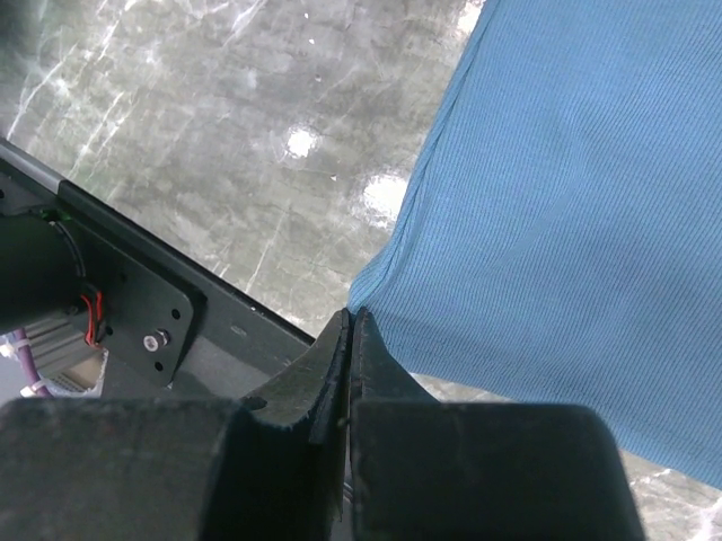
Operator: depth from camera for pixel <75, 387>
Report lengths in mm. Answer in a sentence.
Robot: In this image, the depth of pixel <75, 387> is roughly 306 millimeters.
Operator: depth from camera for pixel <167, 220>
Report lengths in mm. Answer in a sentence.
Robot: In this image, the depth of pixel <167, 220> is roughly 246 millimeters.
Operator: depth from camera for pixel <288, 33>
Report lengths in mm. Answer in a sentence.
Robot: In this image, the depth of pixel <288, 33> is roughly 197 millimeters.
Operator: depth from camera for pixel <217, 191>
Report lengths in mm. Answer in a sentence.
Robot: In this image, the depth of pixel <217, 191> is roughly 231 millimeters.
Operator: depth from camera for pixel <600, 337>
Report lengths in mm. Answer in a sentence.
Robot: In this image, the depth of pixel <600, 337> is roughly 177 millimeters.
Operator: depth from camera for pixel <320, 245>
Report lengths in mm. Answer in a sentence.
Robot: In this image, the depth of pixel <320, 245> is roughly 219 millimeters.
